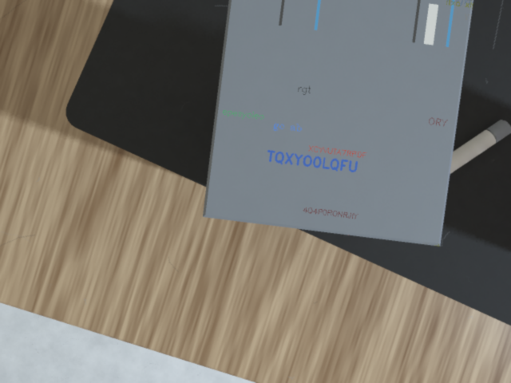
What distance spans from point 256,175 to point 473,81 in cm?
25.9

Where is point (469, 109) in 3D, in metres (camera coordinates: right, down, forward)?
(0.148, -0.057, 0.342)

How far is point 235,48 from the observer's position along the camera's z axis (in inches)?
5.59

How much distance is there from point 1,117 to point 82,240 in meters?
0.101

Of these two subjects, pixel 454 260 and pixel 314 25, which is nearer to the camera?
pixel 314 25

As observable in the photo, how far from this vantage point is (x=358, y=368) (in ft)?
1.139

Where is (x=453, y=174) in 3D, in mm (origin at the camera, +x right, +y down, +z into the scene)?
(138, -12, 343)

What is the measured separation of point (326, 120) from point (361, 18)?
0.101 ft

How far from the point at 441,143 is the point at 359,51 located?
0.116 ft

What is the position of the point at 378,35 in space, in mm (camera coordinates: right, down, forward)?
(35, -45, 142)

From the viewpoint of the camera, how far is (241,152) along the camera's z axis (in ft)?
0.468

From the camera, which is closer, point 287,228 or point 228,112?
point 228,112

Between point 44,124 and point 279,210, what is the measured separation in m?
0.255

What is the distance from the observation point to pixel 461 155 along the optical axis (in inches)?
13.07

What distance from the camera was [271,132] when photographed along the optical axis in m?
0.143

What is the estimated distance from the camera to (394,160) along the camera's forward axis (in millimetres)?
143

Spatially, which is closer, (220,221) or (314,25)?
(314,25)

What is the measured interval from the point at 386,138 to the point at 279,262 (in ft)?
0.698

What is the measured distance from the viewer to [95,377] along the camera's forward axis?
4.028ft

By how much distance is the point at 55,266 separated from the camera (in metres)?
0.344

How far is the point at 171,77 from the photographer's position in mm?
340
